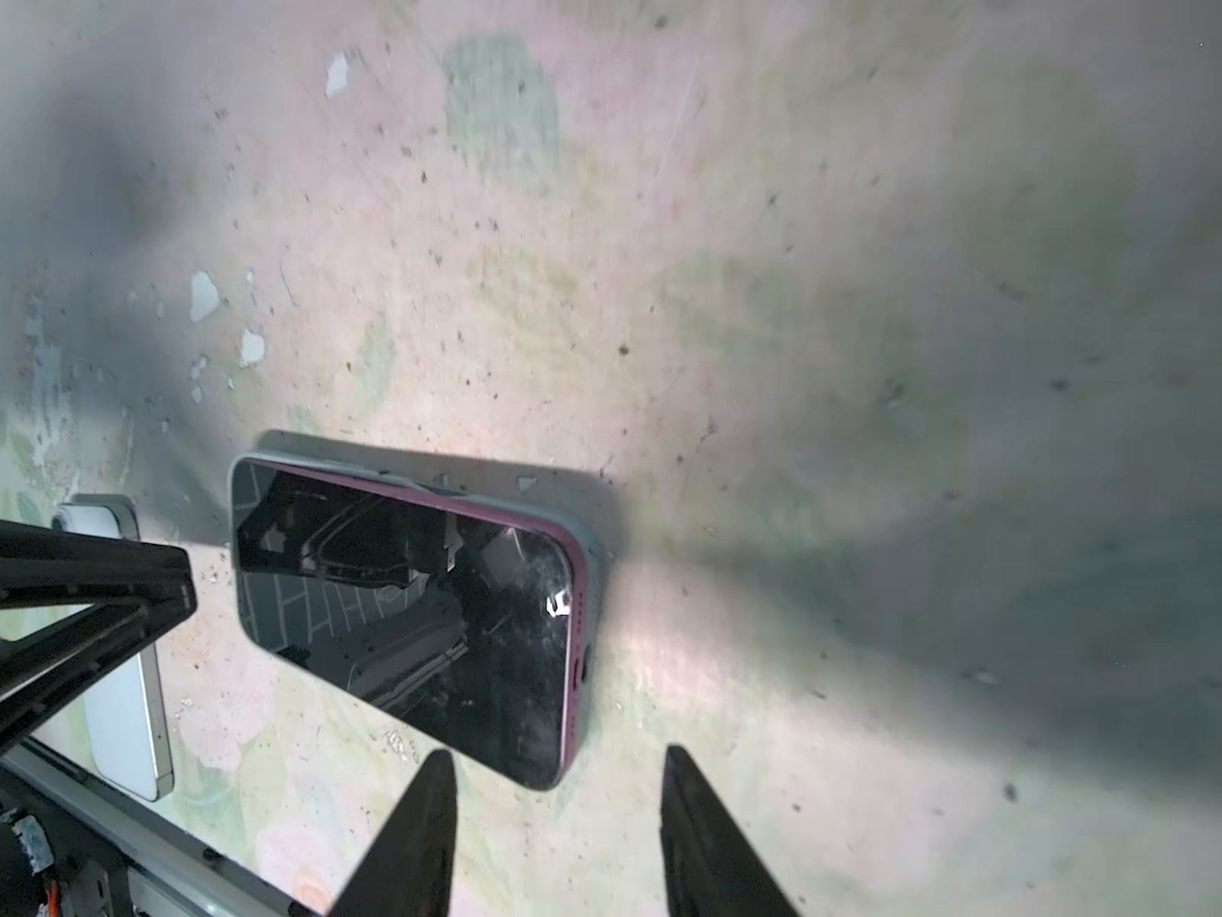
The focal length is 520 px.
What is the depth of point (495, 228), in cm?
14.7
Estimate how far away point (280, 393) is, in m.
0.196
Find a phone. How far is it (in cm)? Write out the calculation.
Location: (422, 594)
Edge pixels: (382, 709), (432, 486)
Span in the image = sqrt((432 - 382)**2 + (709 - 486)**2) = 229 px
True span ~ 7.3 cm
Distance = focal length * true span / span in the image = 520 * 7.3 / 229 = 16.6 cm
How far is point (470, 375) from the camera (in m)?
0.156
